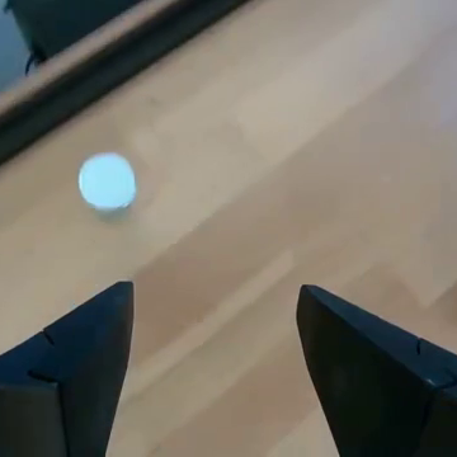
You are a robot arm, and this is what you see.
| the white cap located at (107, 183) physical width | 3 centimetres |
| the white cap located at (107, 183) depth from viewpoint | 20 centimetres |
